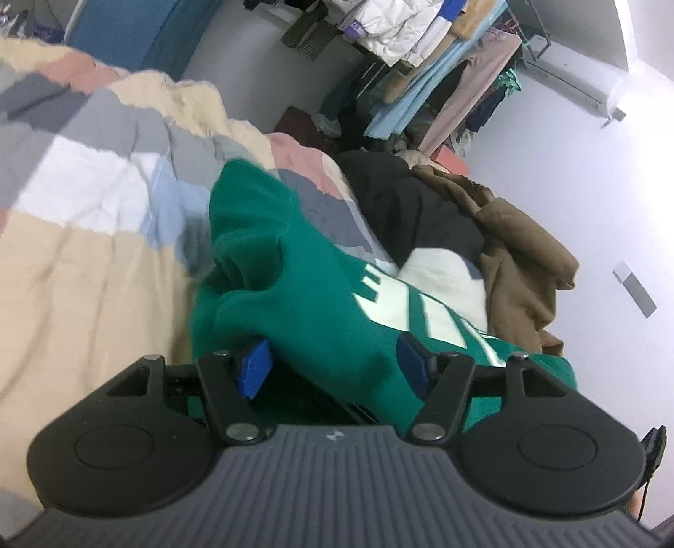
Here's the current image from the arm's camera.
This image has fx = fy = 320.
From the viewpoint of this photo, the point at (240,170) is 0.27 metres away.
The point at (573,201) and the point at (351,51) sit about 1.91 metres from each other.
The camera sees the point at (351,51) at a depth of 2.05 metres.
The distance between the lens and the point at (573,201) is 1.57 metres.
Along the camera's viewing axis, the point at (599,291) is 1.38 metres out.
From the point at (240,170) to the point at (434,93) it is 1.80 metres.
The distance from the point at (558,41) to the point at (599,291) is 2.10 metres.
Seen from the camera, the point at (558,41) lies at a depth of 1.68 metres.
